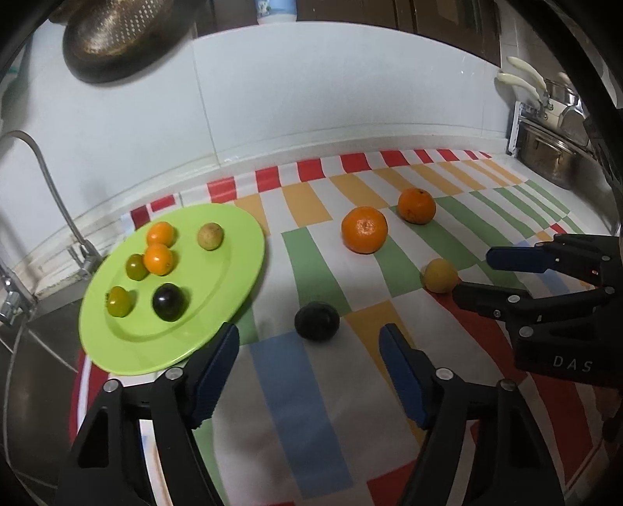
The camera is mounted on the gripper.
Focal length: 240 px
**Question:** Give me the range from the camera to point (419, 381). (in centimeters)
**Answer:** 6.9cm

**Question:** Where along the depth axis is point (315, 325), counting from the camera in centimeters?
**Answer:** 14.1cm

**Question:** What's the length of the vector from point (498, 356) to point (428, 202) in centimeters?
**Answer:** 16.0cm

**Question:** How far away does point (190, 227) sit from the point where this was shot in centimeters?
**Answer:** 25.7cm

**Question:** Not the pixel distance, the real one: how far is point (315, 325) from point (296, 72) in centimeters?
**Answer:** 33.0cm

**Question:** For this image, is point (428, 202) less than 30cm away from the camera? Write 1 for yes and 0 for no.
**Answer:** 1

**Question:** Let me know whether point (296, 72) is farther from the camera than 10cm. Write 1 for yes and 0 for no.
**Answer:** 1

